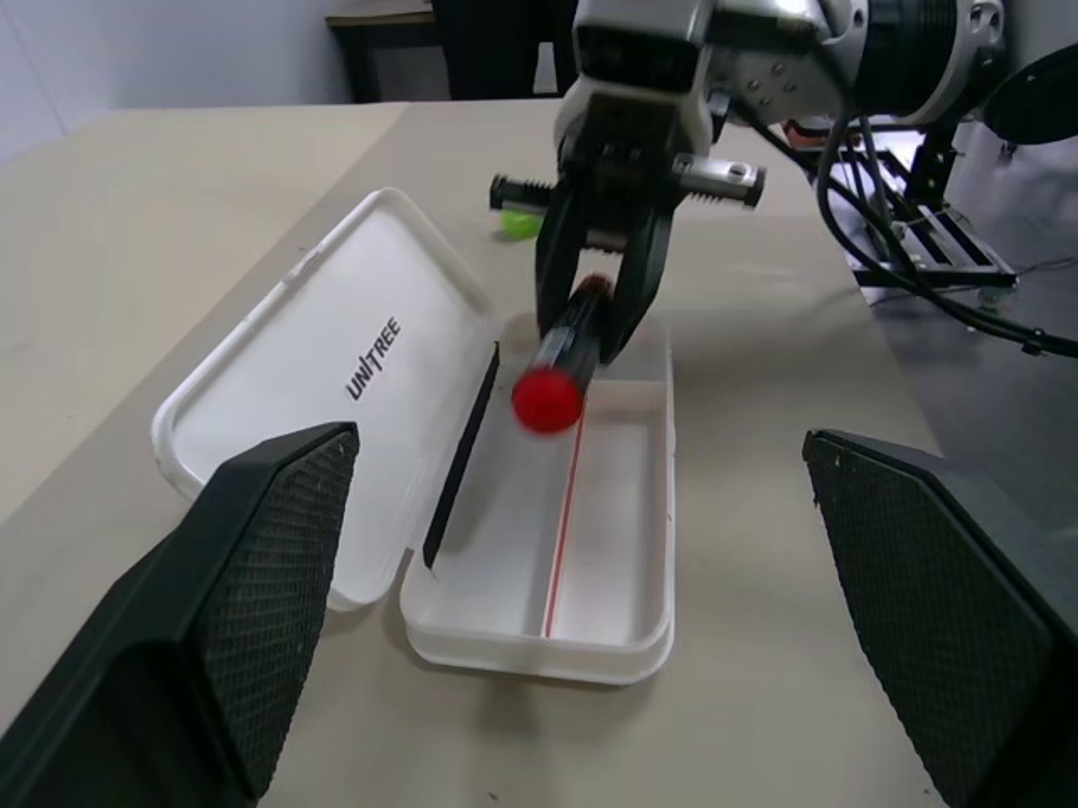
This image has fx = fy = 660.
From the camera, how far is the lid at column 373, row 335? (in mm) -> approximately 281 mm
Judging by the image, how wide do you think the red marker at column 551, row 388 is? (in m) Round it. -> approximately 0.02 m
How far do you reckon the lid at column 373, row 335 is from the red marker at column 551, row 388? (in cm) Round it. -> approximately 11 cm
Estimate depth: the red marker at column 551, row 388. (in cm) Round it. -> approximately 20 cm
